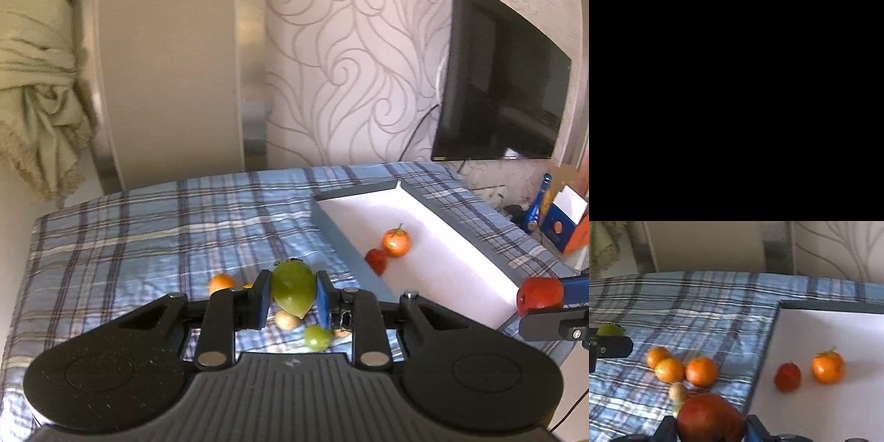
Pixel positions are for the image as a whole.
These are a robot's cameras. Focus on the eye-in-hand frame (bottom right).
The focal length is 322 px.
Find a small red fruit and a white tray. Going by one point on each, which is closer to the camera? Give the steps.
Small red fruit: at (787, 376), depth ~ 34.2 cm
White tray: at (854, 322), depth ~ 42.0 cm
Compare the depths: 34.2 < 42.0
Closer to the camera: small red fruit
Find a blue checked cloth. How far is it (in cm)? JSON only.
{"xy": [600, 399], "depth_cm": 40.5}
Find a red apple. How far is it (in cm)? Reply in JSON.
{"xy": [710, 427], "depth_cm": 13.2}
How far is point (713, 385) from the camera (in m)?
0.39
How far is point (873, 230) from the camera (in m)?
0.57
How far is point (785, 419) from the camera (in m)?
0.32
